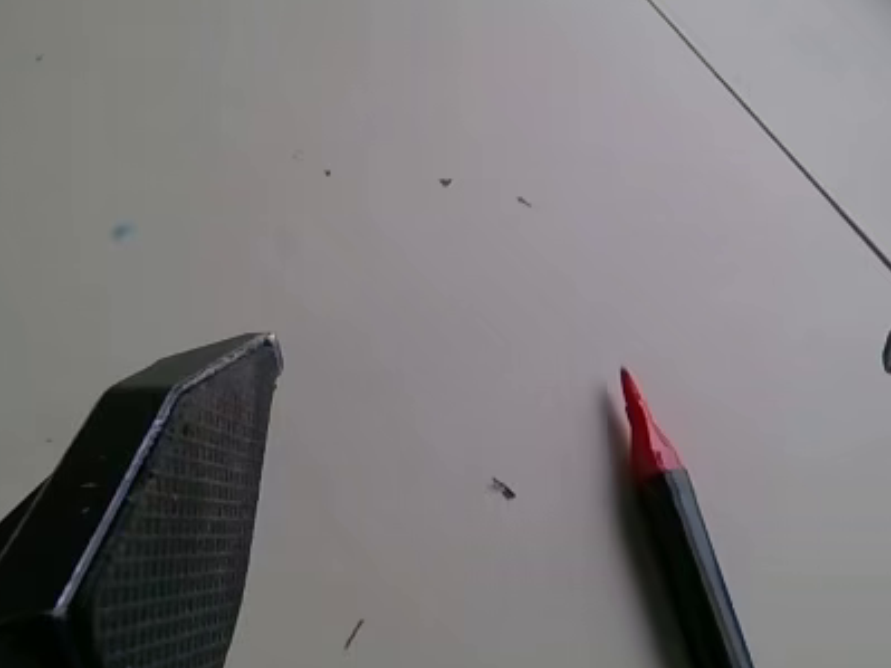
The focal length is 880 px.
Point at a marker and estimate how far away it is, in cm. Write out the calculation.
Pixel: (697, 593)
Edge pixels: (679, 626), (734, 608)
Apparent size = sqrt((734 - 679)^2 + (626 - 608)^2) = 58 px
Physical size ≈ 1.1 cm
Depth = focal length * physical size / apparent size = 880 * 1.1 / 58 = 16.7 cm
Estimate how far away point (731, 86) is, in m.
0.300
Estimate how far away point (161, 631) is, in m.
0.068
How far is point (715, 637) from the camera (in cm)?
16.7
